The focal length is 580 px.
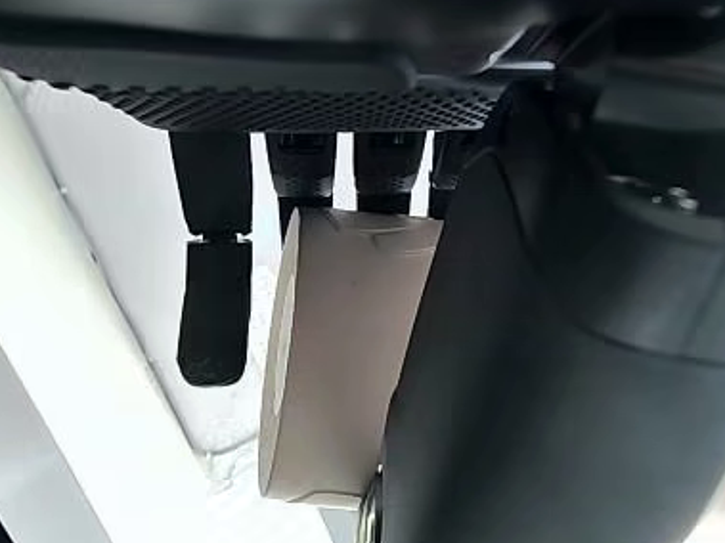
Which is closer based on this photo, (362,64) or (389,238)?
(362,64)

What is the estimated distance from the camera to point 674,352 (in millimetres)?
58

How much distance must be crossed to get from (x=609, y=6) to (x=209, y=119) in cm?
6.1

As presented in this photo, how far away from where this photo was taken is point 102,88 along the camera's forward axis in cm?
7.4

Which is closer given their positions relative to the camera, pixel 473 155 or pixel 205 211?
pixel 473 155

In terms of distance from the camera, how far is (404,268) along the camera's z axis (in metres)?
0.121

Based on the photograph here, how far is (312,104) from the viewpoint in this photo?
84 millimetres

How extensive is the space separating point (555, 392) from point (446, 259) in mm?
21

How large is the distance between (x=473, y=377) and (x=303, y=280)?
0.186 ft

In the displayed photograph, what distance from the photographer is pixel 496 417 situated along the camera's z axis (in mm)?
70

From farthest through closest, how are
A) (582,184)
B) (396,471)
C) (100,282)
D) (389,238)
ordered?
(100,282), (389,238), (396,471), (582,184)

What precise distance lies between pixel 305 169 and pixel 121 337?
0.369 m

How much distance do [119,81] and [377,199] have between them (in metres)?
0.103

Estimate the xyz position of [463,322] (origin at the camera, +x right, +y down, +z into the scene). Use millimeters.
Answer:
(12, 6, 72)

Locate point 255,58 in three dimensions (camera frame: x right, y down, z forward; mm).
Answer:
(-11, -22, 60)

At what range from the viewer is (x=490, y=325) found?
0.068 m

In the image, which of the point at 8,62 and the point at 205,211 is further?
the point at 205,211

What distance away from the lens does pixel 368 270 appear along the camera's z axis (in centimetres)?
12.1

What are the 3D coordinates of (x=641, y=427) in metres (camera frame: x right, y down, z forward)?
(0.029, 0.016, 0.063)

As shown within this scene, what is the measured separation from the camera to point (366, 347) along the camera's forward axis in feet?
0.386

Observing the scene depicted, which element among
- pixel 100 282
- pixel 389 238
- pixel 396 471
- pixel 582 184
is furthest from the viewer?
pixel 100 282

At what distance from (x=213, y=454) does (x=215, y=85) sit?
1.839 feet

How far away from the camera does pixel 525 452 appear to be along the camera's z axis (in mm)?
69
